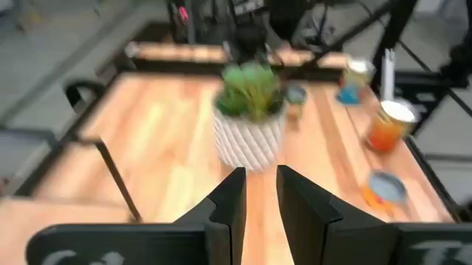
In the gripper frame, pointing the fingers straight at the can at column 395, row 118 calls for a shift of 27.9 cm to the right and 6.5 cm down.
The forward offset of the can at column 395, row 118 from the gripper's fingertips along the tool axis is 32.5 cm.
